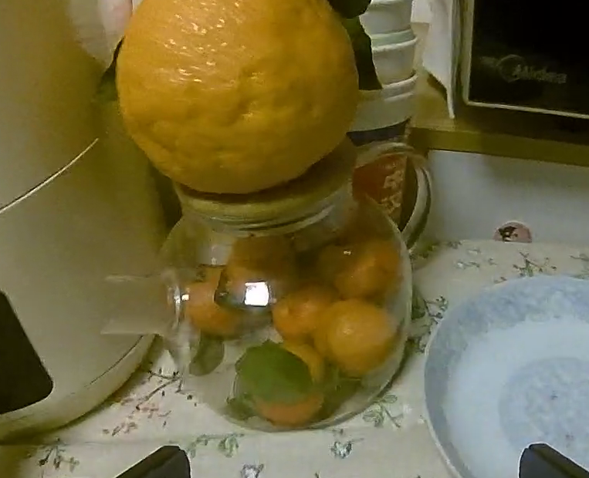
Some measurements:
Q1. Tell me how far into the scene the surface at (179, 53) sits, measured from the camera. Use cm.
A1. Approximately 19.4 cm.

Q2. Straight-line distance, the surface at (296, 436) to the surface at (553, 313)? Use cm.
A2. Looks like 17.6 cm.

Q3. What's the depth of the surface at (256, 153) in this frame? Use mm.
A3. Around 208 mm.

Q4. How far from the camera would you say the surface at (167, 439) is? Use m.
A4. Maybe 0.284 m.

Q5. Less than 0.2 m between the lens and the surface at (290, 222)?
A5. no

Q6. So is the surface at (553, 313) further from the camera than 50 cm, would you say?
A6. no

